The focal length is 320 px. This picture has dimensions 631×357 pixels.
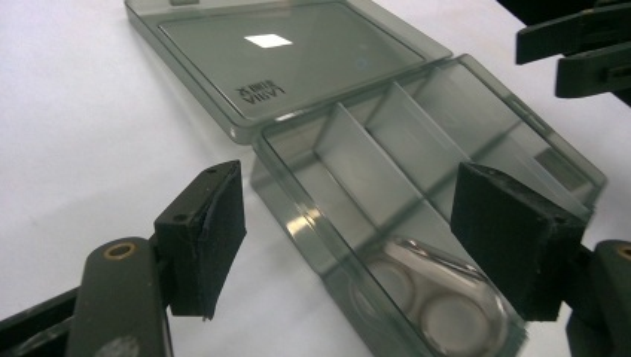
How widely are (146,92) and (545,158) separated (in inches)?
10.57

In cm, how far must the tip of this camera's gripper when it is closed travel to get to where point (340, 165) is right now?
7.2

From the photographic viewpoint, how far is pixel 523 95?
1.075 ft

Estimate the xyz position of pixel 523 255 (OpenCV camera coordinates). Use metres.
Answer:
(0.044, 0.016, 0.067)

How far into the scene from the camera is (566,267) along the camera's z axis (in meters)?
0.064

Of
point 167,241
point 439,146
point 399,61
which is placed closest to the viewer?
point 167,241

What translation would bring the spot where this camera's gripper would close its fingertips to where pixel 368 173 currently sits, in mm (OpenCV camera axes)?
(18, -5, 57)

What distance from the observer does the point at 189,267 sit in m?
0.064

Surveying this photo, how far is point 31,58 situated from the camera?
170 millimetres

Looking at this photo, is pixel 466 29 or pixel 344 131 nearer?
pixel 344 131

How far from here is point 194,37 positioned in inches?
8.50

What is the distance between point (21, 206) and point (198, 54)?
128mm

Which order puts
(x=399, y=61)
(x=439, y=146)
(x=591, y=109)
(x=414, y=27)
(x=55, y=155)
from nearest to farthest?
(x=55, y=155) → (x=439, y=146) → (x=399, y=61) → (x=414, y=27) → (x=591, y=109)

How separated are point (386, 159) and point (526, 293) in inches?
3.78

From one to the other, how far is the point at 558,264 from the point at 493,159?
167 millimetres

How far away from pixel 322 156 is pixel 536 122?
16.3 cm

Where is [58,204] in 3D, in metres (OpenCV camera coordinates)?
(-0.110, 0.011, 0.137)

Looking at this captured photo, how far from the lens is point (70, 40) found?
0.603 feet

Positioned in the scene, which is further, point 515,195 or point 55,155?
point 55,155

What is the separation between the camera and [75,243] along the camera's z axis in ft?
0.430

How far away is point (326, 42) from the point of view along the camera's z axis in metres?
0.265

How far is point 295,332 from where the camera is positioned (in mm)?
140

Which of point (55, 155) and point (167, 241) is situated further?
point (55, 155)

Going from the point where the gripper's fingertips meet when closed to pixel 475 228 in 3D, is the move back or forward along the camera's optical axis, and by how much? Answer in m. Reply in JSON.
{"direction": "back", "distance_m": 0.030}

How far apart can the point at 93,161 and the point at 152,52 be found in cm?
8.5

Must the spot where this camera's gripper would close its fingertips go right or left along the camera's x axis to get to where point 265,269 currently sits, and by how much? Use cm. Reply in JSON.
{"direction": "left", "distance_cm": 3.3}

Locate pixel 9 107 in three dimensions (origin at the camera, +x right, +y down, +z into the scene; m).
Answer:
(-0.145, -0.034, 0.152)
